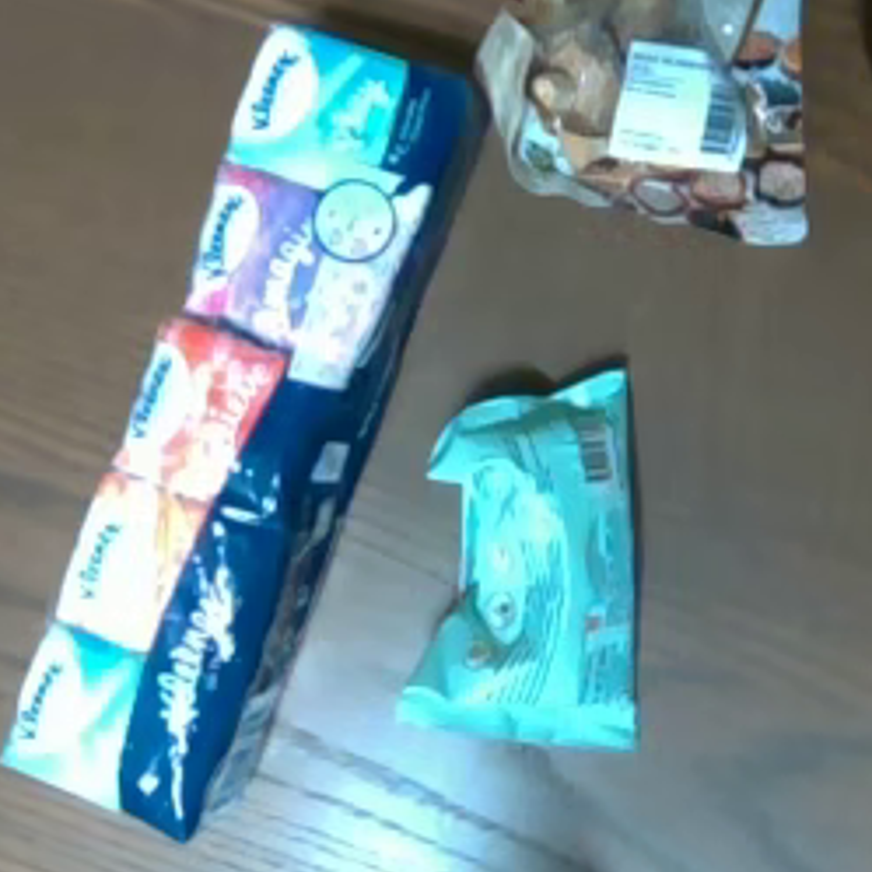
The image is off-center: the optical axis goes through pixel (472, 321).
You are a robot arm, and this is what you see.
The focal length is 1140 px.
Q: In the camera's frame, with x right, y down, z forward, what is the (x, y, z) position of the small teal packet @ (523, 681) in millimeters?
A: (16, 119, 371)
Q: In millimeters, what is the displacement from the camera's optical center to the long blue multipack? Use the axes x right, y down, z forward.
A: (-81, 57, 365)
